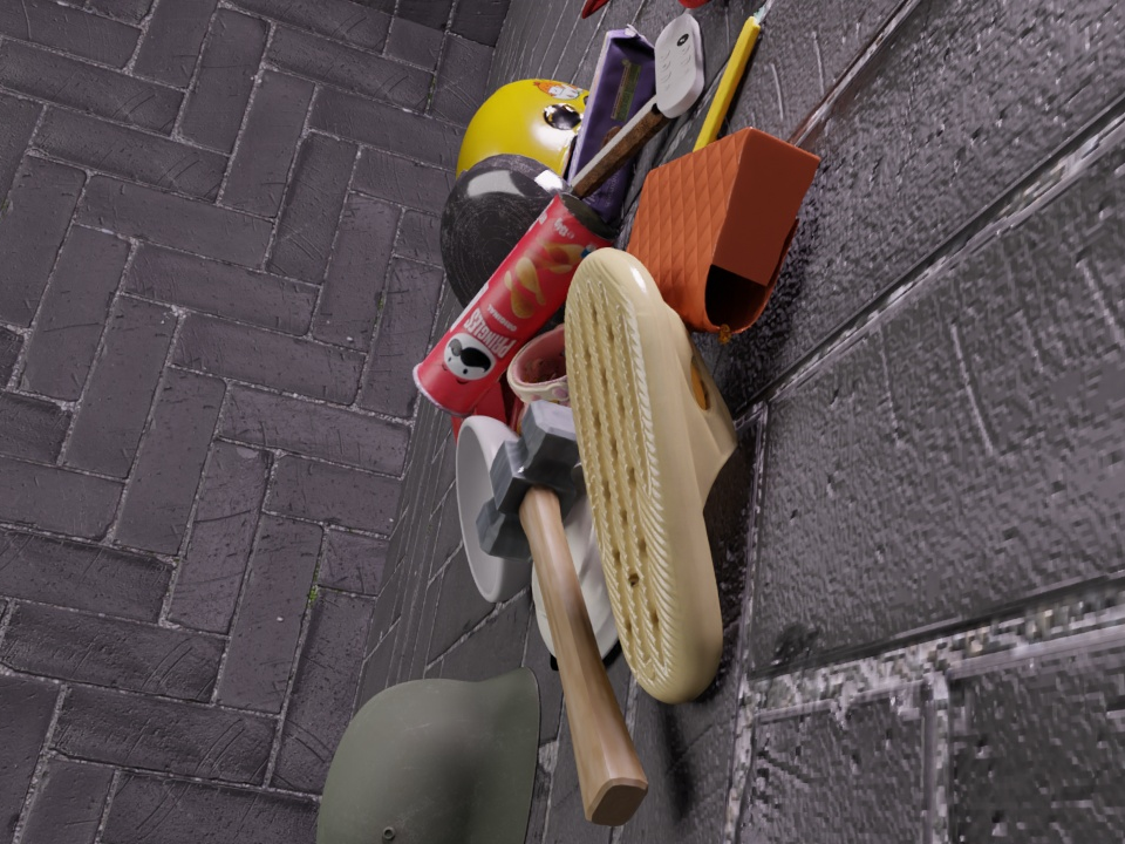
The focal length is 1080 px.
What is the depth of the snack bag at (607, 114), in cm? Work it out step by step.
Edge pixels: (640, 33), (590, 206)
Actual size ≈ 17.9 cm
Size in pixels = √((640 - 590)² + (206 - 33)²) = 180 px
Depth = focal length · actual size / size in pixels = 1080 · 17.9 / 180 = 107.4 cm
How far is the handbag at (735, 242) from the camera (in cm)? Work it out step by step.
Edge pixels: (761, 130), (688, 327)
Actual size ≈ 12.8 cm
Size in pixels = √((761 - 688)² + (327 - 130)²) = 210 px
Depth = focal length · actual size / size in pixels = 1080 · 12.8 / 210 = 65.8 cm
